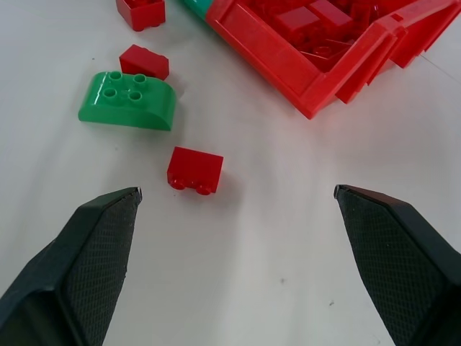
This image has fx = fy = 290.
Length of the green block near x=119, y=99 (inches)? Roughly is fine. Reply in plain English.

It measures roughly 2 inches.

